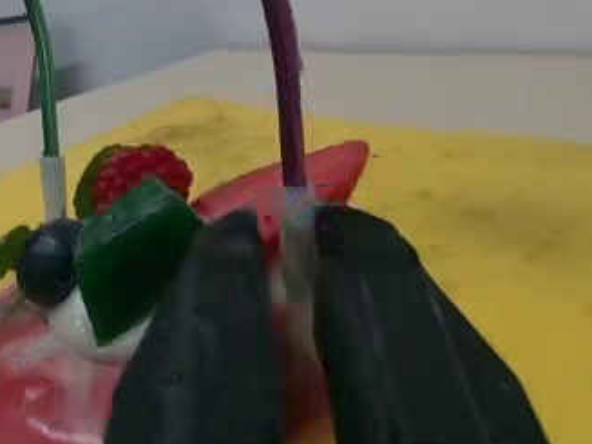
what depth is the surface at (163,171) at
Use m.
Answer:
It's roughly 0.132 meters from the lens.
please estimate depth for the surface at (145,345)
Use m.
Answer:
Roughly 0.072 meters from the viewpoint.
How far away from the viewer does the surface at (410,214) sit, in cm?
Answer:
32.1 centimeters or so.
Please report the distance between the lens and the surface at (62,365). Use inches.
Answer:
Maybe 4.3 inches.
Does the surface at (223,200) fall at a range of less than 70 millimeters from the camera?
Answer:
No
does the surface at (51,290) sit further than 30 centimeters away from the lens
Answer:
No
